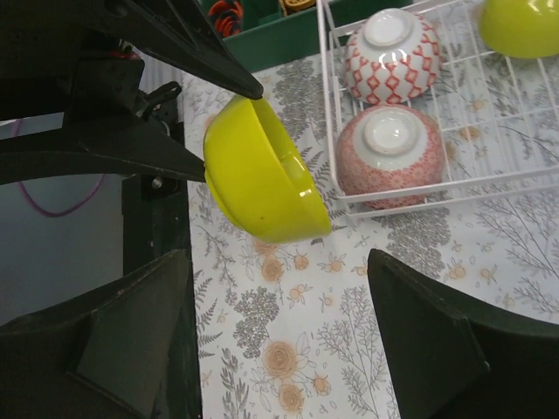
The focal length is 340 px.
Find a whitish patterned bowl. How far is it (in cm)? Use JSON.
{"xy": [393, 52], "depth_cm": 36.0}
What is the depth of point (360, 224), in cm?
41.3
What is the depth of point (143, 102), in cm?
46.5
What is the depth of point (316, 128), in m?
0.474
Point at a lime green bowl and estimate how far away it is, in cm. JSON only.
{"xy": [517, 28], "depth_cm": 33.2}
